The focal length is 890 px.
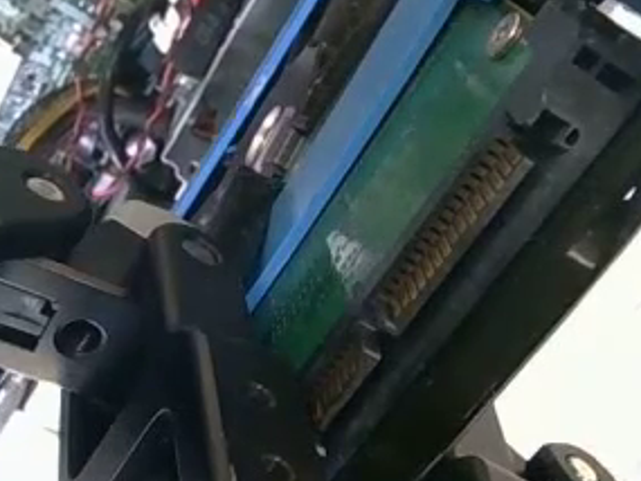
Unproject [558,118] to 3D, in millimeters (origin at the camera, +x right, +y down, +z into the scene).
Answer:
(25, -13, 97)

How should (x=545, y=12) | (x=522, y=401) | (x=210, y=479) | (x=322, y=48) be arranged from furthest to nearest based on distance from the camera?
(x=522, y=401)
(x=322, y=48)
(x=545, y=12)
(x=210, y=479)

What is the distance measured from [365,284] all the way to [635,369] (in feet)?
1.375

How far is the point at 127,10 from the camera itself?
370 millimetres

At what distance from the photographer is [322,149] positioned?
13.6cm

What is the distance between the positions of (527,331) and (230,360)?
1.37 inches

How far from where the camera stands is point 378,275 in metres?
0.109

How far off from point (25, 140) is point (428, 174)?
0.862ft

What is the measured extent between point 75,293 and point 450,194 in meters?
0.045

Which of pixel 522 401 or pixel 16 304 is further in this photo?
pixel 522 401

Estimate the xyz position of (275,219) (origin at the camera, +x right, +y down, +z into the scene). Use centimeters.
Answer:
(-0.7, -0.3, 14.0)

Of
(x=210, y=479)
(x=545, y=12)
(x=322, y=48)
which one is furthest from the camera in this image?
(x=322, y=48)

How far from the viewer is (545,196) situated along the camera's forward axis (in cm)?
9.8

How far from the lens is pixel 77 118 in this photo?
34.2cm

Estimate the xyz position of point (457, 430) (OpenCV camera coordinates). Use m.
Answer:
(0.017, 0.023, 0.109)

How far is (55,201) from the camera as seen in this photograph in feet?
0.351

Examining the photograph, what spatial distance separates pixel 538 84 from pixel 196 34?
0.379 ft

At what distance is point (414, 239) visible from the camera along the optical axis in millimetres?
107

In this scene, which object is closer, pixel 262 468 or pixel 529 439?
pixel 262 468

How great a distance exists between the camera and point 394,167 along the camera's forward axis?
116 mm

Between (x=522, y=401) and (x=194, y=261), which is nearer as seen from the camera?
(x=194, y=261)

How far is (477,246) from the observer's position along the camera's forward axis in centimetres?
10.2

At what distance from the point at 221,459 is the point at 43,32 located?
34.0 cm
